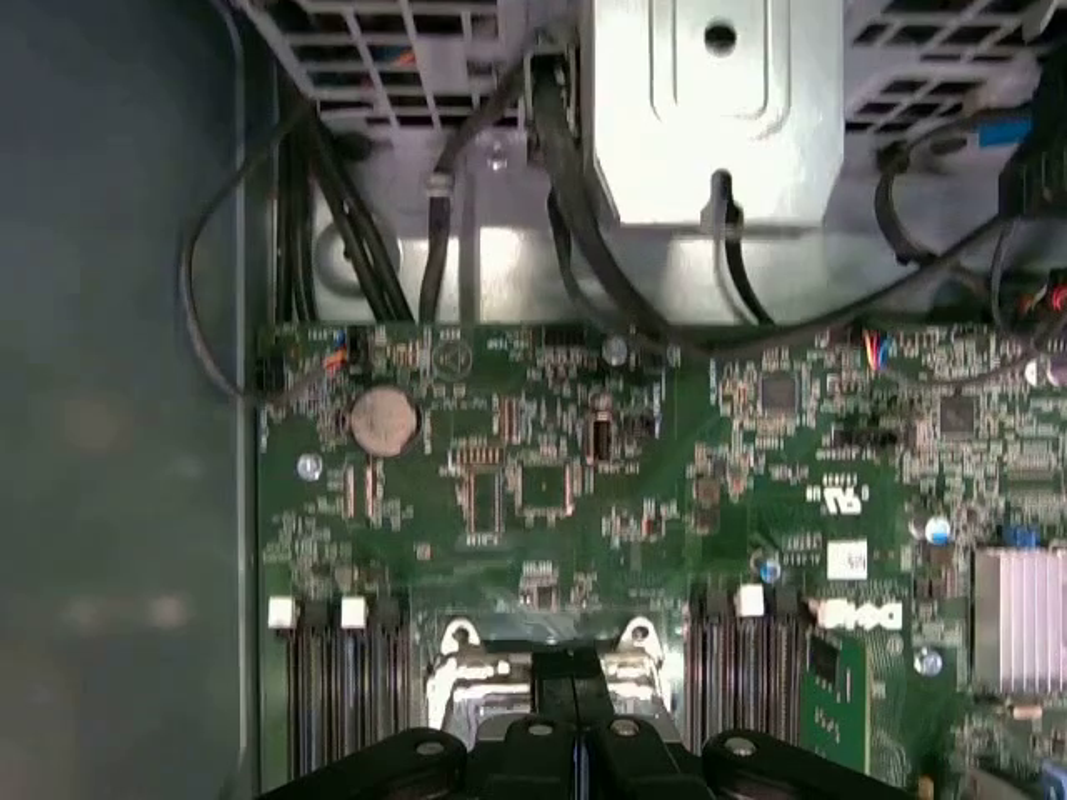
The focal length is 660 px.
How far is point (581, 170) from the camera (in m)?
0.136
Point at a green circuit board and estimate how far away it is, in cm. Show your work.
Position in the image: (542, 484)
Edge pixels: (260, 555), (972, 557)
Size in the image = √((972 − 260)² + (557 − 555)²) = 712 px
True size ≈ 22.5 cm
Distance = focal length × true size ÷ size in the image = 660 × 22.5 ÷ 712 = 20.9 cm
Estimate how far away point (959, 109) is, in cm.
19.5
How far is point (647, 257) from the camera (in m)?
0.221
